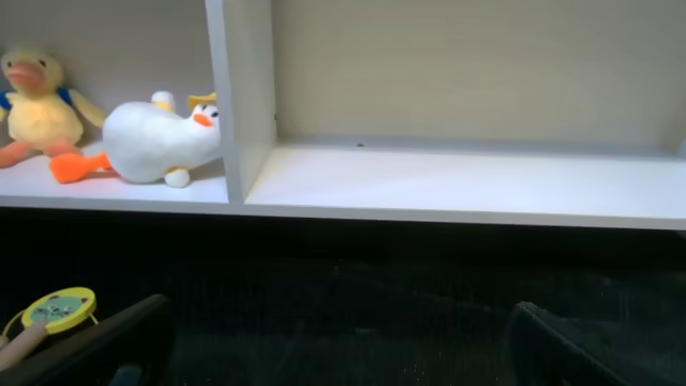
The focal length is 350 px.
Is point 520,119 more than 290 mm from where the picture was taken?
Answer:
yes
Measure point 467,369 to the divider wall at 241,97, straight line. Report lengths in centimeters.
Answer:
28.6 cm
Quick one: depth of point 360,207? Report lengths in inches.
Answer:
12.3 in
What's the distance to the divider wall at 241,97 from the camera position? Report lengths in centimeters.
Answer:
30.2 cm
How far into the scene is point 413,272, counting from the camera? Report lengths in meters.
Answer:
0.365 m
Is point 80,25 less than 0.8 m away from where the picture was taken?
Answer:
yes
